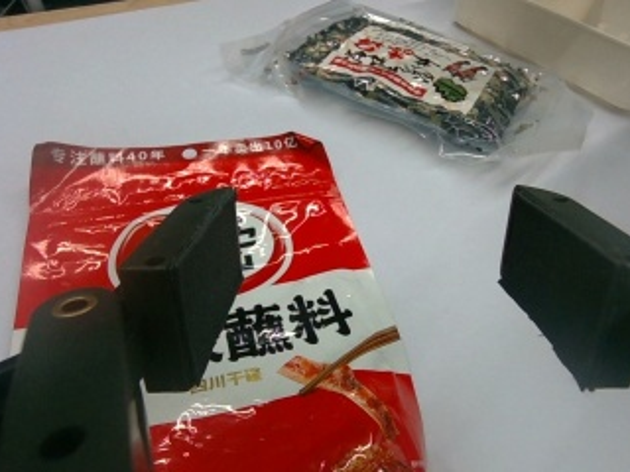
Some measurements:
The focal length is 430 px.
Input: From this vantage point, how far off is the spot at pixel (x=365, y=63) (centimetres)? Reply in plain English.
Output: From the lens, the spot at pixel (x=365, y=63) is about 32.9cm away.
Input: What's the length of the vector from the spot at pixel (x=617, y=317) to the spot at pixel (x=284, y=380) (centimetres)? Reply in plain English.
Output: The spot at pixel (x=617, y=317) and the spot at pixel (x=284, y=380) are 11.9cm apart.
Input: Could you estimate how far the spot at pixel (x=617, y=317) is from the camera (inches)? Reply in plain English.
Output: From where the picture was taken, the spot at pixel (x=617, y=317) is about 2.9in away.
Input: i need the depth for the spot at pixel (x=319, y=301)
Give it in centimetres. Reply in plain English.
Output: The z-distance from the camera to the spot at pixel (x=319, y=301) is 19.5cm.
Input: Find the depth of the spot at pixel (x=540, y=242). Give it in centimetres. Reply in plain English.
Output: The estimated depth of the spot at pixel (x=540, y=242) from the camera is 9.0cm.
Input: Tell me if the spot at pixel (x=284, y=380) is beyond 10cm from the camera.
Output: yes
